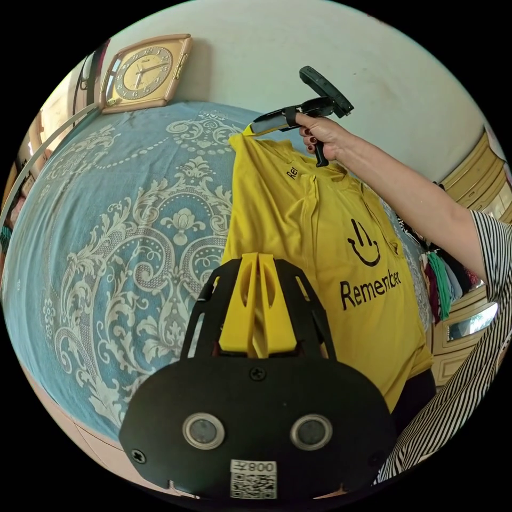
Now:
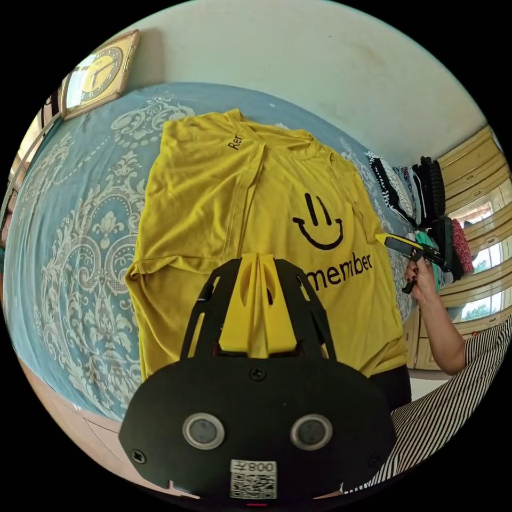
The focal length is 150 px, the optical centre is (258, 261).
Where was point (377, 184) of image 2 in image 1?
[393, 211]
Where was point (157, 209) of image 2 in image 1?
[247, 216]
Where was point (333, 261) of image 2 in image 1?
[376, 275]
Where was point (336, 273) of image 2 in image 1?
[380, 285]
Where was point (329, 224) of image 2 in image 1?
[370, 245]
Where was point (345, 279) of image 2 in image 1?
[386, 290]
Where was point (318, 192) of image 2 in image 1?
[358, 218]
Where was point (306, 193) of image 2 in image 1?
[352, 219]
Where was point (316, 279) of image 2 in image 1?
[368, 290]
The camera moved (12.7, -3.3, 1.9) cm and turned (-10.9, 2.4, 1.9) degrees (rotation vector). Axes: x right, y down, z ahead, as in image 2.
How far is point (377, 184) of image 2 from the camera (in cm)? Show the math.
In image 1: (393, 211)
Lens distortion: too large to triangulate
Depth by eye ≈ 58.6 cm
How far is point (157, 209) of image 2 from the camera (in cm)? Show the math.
In image 1: (247, 216)
Lens distortion: too large to triangulate
Depth by eye ≈ 19.4 cm
